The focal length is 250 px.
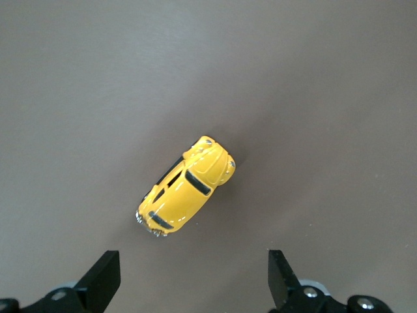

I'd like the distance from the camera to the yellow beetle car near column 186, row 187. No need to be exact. Roughly 223 mm.
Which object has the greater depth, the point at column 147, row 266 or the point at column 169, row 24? The point at column 147, row 266 is farther.
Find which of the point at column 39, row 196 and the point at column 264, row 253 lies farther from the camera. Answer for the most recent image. That would be the point at column 264, row 253.
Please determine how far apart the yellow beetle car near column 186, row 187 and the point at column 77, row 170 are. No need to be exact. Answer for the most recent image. About 111 mm apart.
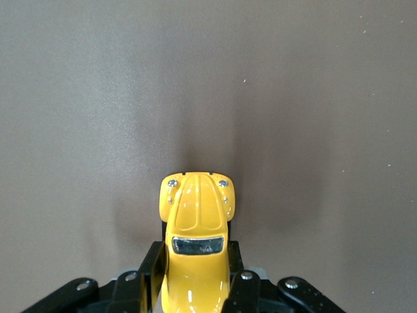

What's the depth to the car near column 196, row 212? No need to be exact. Its depth is about 141 mm.
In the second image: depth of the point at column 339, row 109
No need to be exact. Close to 173 mm.
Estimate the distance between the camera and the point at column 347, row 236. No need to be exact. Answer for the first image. Around 292 mm.
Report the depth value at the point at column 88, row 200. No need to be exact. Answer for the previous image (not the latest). The depth is 252 mm.
